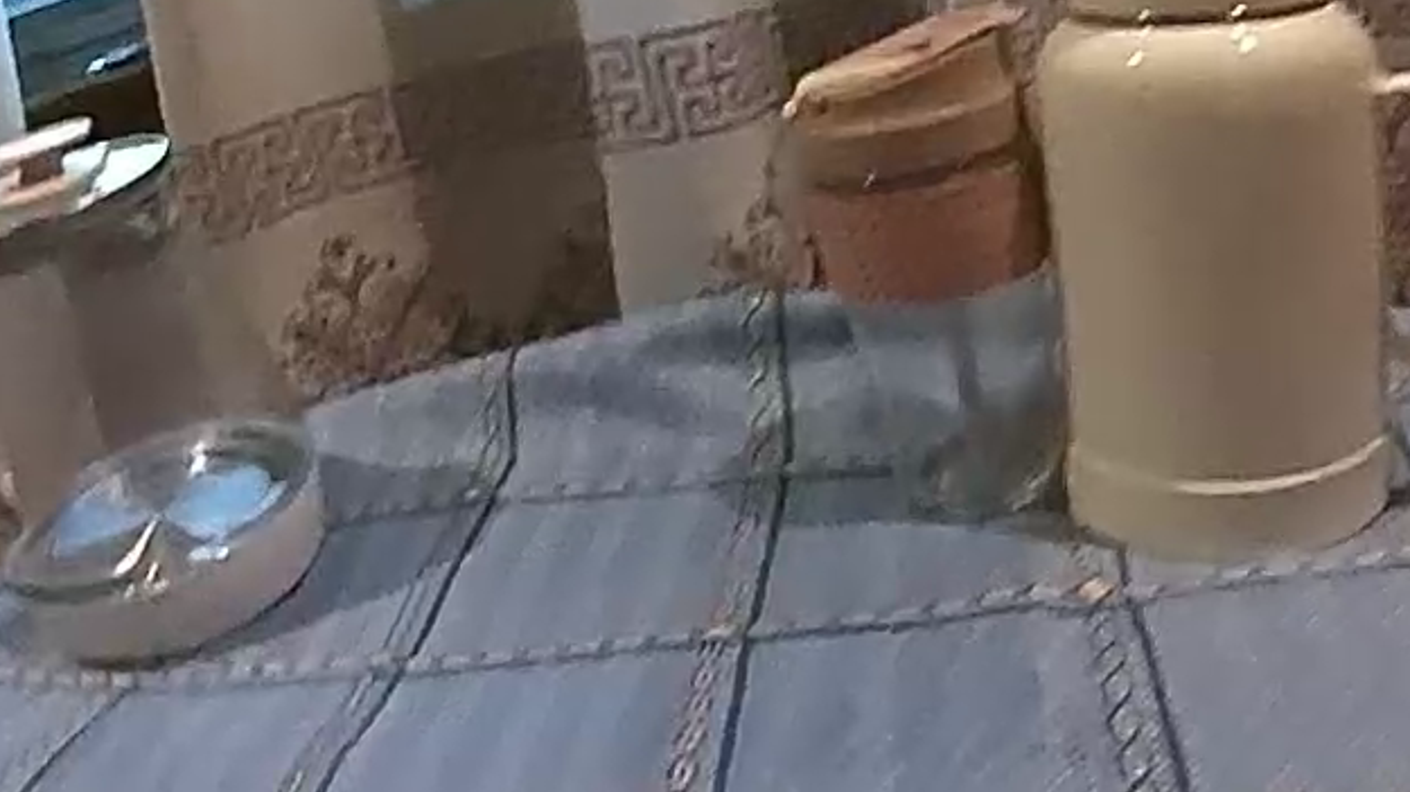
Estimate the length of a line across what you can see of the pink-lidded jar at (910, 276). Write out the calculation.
Real size ≈ 7.7 cm
Opposite edges: (833, 293), (1047, 248)
Size in the image = √((1047 - 833)² + (293 - 248)²) = 219 px
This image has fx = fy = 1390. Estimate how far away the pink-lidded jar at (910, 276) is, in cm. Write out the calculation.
Distance = focal length · real size / size in the image = 1390 · 7.7 / 219 = 48.9 cm
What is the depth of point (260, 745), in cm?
42.9
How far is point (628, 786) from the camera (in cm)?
38.9
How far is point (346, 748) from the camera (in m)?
0.424
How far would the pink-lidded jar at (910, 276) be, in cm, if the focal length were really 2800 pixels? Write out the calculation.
Distance = focal length · real size / size in the image = 2800 · 7.7 / 219 = 98.4 cm
